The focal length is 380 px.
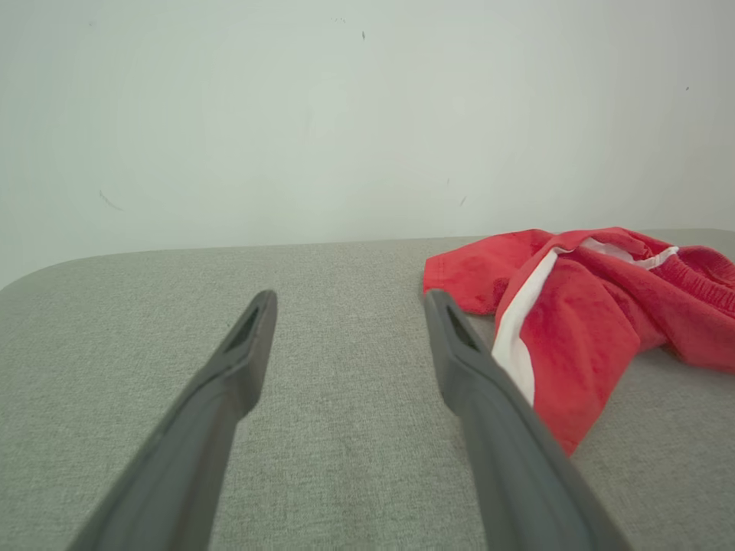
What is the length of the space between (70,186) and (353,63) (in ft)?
1.438

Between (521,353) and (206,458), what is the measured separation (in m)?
0.186

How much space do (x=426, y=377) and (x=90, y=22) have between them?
565mm

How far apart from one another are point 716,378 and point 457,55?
0.470 metres

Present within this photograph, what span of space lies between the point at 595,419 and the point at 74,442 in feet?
0.943

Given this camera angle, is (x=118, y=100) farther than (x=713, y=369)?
Yes

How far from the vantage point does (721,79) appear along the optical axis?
60.1 cm

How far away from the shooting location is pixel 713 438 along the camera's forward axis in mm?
224

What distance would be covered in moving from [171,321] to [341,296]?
0.141m

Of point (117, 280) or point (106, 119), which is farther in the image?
point (106, 119)

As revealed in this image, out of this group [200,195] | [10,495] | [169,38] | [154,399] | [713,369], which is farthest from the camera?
[200,195]

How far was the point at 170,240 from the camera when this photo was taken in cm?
56.1

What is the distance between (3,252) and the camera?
0.520 m

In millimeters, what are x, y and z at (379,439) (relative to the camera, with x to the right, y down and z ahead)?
(6, 91, 210)

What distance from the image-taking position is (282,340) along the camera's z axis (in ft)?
0.895

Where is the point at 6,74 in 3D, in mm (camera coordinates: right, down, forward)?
(-464, -259, 423)

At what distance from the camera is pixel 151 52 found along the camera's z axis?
44.6 cm

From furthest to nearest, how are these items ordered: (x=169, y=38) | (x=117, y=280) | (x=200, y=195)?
(x=200, y=195), (x=169, y=38), (x=117, y=280)

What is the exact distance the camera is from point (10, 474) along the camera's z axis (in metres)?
0.178

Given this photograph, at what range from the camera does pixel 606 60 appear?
55.6 cm

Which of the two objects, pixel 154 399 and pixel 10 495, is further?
pixel 154 399

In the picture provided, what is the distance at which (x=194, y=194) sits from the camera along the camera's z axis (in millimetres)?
536

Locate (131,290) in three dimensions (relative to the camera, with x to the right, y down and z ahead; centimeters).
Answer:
(-22.2, 1.4, 33.5)
